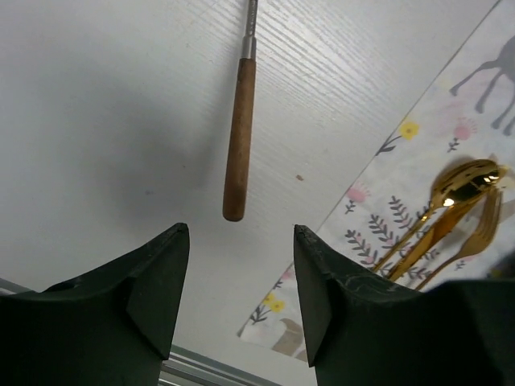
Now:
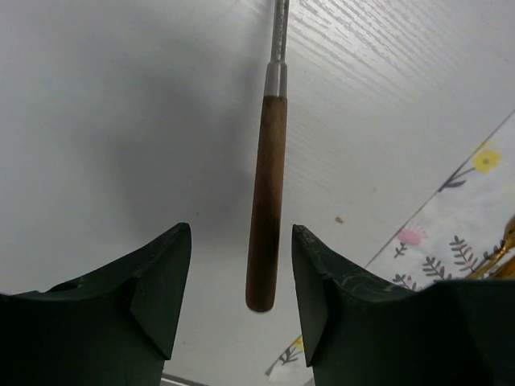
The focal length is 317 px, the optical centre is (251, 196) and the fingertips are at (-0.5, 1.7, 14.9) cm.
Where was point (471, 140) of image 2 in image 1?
[397, 113]
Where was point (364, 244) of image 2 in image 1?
[321, 201]
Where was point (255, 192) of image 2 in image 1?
[232, 127]
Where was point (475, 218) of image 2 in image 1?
[406, 179]
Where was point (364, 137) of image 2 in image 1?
[315, 106]
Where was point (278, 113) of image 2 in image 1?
[249, 70]
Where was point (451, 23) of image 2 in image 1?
[373, 23]
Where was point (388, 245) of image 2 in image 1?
[340, 202]
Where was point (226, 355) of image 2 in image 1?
[202, 313]
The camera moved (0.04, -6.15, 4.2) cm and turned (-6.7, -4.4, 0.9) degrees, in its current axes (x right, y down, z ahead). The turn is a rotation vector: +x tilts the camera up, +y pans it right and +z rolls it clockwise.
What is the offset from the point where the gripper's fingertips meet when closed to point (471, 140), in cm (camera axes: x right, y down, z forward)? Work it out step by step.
Match in image 1: (397, 113)
Lens distortion: small
With the camera's turn undone = (397, 113) rotated by (6.7, 4.4, -0.9) degrees = (433, 65)
Parallax in y = 65 - 140 = -75 px
Pixels from centre = 65 - 196 = -131 px
Depth = (focal length · move down - pixels from centre · move ahead) / parallax = (317 · (-6.15) - (-131) · 4.2) / (-75) = (-1949.55 - (-550.2)) / (-75) = -1399.35 / (-75) = 18.7 cm
Right of the camera ≈ 13.2 cm
Down from the camera ≈ -3.3 cm
Offset = (right, down, depth) - fingertips = (13.2, -3.3, 18.7) - (-0.5, 1.7, 14.9) = (13.7, -5.0, 3.8) cm
Between the fingers? no
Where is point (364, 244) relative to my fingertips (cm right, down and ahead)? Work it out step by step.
Match in image 1: (321, 201)
Lens distortion: small
With the camera's turn undone = (321, 201) rotated by (6.7, 4.4, -0.9) degrees = (347, 162)
Parallax in y = 162 - 244 = -82 px
Pixels from centre = 162 - 196 = -34 px
Depth = (focal length · move down - pixels from centre · move ahead) / parallax = (317 · (-6.15) - (-34) · 4.2) / (-82) = (-1949.55 - (-142.8)) / (-82) = -1806.75 / (-82) = 22.0 cm
Right of the camera = (x - centre x) · depth / focal length = (364 - 251) · 22.0 / 317 = 7.8 cm
Down from the camera = (y - centre y) · depth / focal length = (244 - 196) · 22.0 / 317 = 3.3 cm
Offset = (right, down, depth) - fingertips = (7.8, 3.3, 22.0) - (-0.5, 1.7, 14.9) = (8.3, 1.6, 7.1) cm
Between the fingers? no
